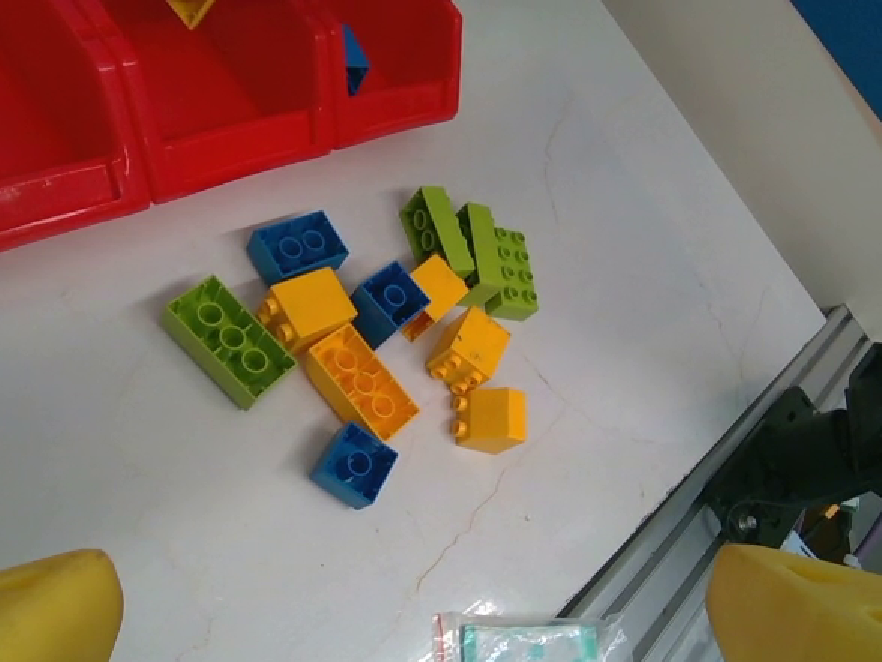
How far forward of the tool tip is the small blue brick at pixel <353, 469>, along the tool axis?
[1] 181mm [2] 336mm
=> [1]
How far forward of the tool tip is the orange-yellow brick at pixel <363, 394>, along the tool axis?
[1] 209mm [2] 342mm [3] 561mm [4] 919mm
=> [1]
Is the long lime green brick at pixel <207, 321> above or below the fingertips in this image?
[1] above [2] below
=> [1]
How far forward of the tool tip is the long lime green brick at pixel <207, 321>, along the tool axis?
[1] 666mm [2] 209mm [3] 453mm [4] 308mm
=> [2]
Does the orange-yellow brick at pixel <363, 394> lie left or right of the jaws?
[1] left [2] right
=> [1]
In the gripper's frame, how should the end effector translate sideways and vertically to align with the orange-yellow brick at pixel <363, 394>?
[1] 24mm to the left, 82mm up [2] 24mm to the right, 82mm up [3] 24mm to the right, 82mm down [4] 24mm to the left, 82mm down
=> [4]
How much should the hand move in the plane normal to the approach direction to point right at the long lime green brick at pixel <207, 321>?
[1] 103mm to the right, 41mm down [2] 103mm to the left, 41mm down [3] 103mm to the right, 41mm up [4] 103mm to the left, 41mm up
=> [2]
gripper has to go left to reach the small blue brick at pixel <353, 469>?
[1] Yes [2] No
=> [1]
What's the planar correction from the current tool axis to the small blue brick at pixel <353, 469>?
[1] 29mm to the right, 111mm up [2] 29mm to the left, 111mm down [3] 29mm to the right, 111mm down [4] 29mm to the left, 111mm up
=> [2]
